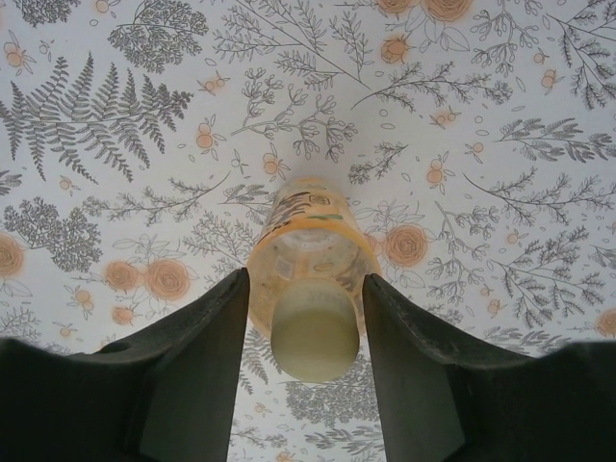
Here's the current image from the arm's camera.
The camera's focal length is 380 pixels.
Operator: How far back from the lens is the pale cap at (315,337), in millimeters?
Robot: 122 millimeters
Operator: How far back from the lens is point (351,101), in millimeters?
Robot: 306 millimeters
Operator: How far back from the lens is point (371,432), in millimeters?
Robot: 389 millimeters
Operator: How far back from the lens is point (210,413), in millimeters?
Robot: 92 millimeters
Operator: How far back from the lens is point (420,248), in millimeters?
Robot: 339 millimeters
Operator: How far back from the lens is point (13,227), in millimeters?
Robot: 325 millimeters
